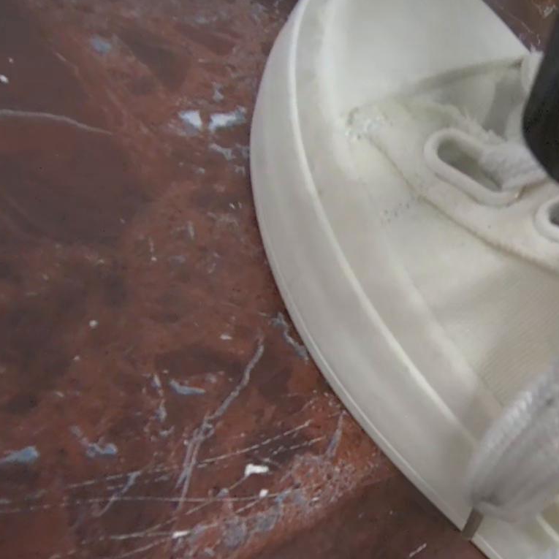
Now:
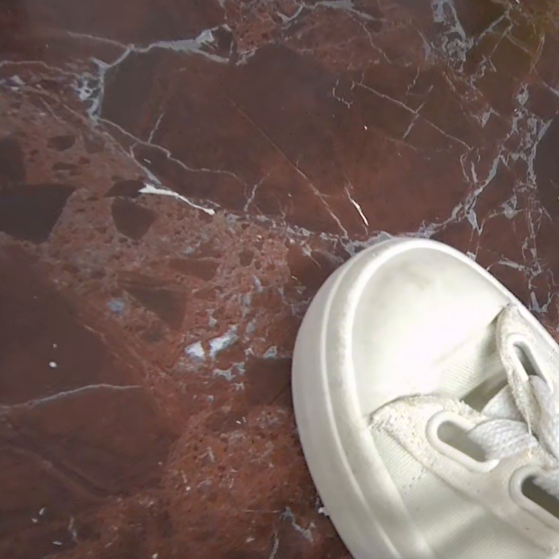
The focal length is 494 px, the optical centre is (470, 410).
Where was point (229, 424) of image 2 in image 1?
[219, 204]
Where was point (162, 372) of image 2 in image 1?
[145, 127]
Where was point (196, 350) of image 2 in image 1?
[192, 118]
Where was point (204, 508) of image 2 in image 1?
[171, 287]
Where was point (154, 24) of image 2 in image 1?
out of view
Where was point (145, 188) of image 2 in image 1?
out of view
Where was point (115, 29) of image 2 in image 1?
out of view
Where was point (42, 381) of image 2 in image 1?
out of view
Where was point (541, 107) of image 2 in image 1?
out of view
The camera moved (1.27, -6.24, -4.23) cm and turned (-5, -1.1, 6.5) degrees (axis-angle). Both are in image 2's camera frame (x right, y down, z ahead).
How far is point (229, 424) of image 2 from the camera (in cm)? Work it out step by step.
In image 1: (219, 204)
Lens distortion: small, but non-square pixels can throw off triangulation
Depth ≈ 17.8 cm
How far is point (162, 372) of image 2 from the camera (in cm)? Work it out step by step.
In image 1: (145, 127)
Lens distortion: small, but non-square pixels can throw off triangulation
Depth ≈ 17.6 cm
